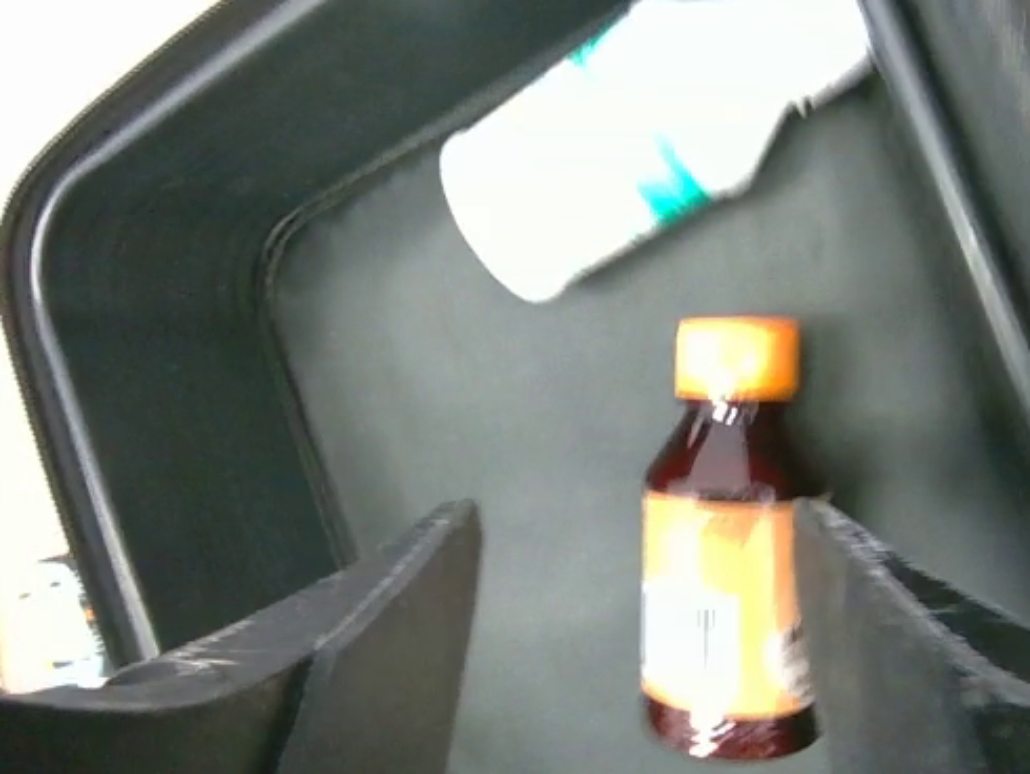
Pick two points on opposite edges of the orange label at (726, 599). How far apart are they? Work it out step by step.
Real size ≈ 4.8 cm
Opposite edges: (726, 503), (726, 716)
Apparent size = 716 - 503 = 213 px
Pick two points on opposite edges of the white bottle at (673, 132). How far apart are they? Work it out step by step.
Real size ≈ 4.4 cm
Opposite edges: (605, 30), (716, 196)
Apparent size = sqrt((716 - 605)^2 + (196 - 30)^2) = 200 px
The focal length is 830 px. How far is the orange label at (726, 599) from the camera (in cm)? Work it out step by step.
Depth = focal length * real size / apparent size = 830 * 4.8 / 213 = 18.7 cm
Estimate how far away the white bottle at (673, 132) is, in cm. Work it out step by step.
Depth = focal length * real size / apparent size = 830 * 4.4 / 200 = 18.3 cm
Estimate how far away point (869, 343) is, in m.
0.213
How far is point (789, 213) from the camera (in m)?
0.218
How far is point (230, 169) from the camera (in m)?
0.224
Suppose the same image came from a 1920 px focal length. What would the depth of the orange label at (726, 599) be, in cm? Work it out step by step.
Depth = focal length * real size / apparent size = 1920 * 4.8 / 213 = 43.3 cm
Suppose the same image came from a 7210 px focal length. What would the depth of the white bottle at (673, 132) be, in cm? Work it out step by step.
Depth = focal length * real size / apparent size = 7210 * 4.4 / 200 = 158.6 cm
